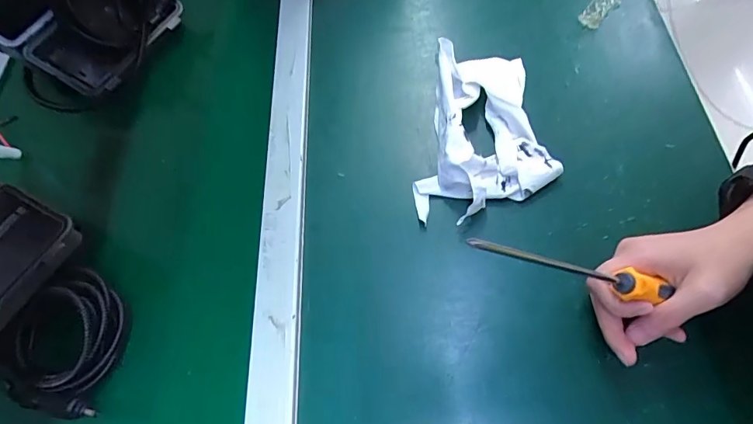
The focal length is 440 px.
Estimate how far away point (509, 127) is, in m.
0.396
